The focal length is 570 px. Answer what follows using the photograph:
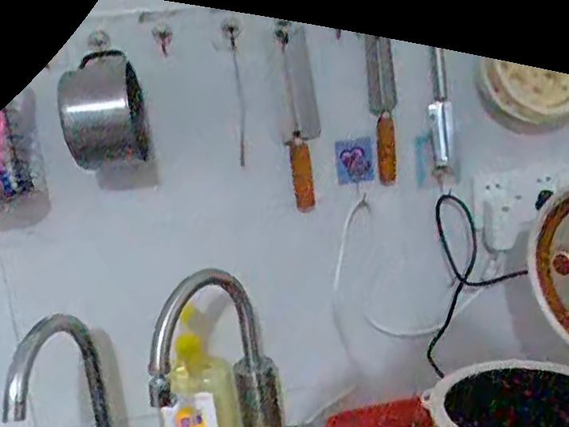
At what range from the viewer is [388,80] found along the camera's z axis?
2.528ft

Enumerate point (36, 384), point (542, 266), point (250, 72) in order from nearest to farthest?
point (542, 266) < point (250, 72) < point (36, 384)

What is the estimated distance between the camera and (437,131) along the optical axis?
32.82 inches

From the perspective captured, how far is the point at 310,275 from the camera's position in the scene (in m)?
0.934

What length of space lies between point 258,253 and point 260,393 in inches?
9.44

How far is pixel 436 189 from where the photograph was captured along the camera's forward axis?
0.857m

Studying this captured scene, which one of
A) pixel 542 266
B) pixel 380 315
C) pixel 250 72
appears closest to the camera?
pixel 542 266

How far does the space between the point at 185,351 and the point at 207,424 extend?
10.5cm

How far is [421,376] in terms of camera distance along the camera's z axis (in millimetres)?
956

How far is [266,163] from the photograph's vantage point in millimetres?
840

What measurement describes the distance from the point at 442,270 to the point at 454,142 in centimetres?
19.6

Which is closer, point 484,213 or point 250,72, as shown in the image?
point 250,72

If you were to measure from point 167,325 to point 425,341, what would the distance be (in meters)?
0.474

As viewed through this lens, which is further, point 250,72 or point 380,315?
point 380,315

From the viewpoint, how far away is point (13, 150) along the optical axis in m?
0.773

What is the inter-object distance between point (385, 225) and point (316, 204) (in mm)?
109

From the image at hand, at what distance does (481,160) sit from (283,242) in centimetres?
32.4

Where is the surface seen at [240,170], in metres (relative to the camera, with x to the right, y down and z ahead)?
(-0.067, -0.064, 0.856)

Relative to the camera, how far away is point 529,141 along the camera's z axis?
72.4cm

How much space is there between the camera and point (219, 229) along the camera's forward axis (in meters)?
0.951

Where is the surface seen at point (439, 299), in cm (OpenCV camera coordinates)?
(24.3, 13.5, 89.2)

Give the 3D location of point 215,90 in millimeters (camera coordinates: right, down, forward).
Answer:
(-97, -174, 804)

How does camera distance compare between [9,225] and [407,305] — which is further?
[407,305]
